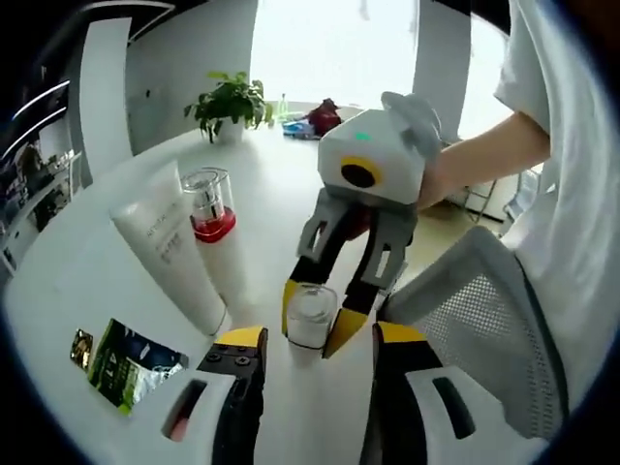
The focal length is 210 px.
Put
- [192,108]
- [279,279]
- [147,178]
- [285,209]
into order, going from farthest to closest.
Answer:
[192,108] → [147,178] → [285,209] → [279,279]

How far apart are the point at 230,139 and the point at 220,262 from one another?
808mm

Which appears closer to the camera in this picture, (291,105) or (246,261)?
(246,261)

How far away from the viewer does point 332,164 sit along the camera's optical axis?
5.03 inches

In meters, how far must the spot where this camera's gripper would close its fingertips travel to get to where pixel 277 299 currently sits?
0.136

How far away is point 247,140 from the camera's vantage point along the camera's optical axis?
841 millimetres

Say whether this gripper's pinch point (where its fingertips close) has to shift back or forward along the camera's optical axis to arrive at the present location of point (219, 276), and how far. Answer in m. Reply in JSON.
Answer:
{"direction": "forward", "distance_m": 0.046}

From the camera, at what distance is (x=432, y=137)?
0.340 feet

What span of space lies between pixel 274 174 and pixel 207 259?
0.433 metres

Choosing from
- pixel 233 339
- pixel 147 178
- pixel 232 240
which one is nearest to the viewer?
pixel 233 339

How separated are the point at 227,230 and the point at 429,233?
1870mm

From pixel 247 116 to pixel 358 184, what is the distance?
0.816m

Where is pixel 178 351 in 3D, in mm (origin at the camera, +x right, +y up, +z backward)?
(-155, -137, -167)

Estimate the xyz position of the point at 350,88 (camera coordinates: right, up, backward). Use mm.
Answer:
(390, 1549, -1800)

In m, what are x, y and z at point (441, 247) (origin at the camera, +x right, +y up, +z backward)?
(1.094, -0.133, -1.519)

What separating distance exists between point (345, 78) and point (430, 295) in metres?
2.318

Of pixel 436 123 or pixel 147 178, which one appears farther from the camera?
pixel 147 178

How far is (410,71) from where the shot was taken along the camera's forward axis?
1.514 m

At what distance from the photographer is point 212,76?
25.31 inches

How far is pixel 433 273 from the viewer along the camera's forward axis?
0.191m

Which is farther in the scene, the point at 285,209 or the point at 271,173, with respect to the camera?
the point at 271,173

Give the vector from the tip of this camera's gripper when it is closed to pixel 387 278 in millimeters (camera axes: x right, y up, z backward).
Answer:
(56, 16, -18)

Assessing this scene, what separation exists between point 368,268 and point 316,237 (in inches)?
2.13

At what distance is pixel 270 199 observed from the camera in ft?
1.436

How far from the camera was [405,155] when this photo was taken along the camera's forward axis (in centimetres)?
10.7

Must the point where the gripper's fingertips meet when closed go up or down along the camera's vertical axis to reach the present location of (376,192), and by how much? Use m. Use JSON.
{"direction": "up", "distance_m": 0.078}

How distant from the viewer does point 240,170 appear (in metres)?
0.559
